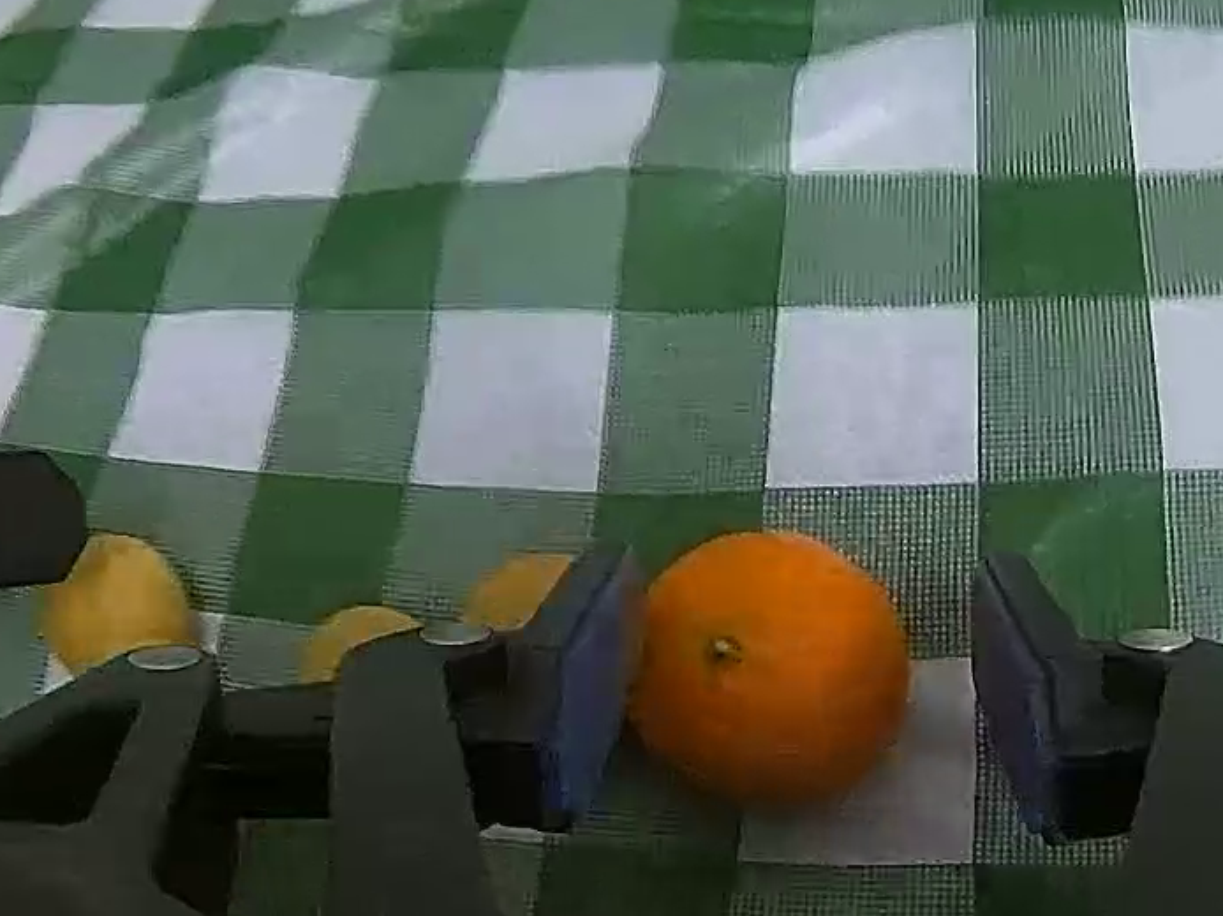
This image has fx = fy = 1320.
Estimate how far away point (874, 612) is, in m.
0.168
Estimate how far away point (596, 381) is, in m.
0.216
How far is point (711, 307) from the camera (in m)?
0.221
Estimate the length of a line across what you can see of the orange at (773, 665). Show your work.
Real size: about 3.7 cm
Opposite edges: (750, 804), (795, 534)
Size in pixels = sqrt((795 - 750)^2 + (804 - 534)^2) = 274 px
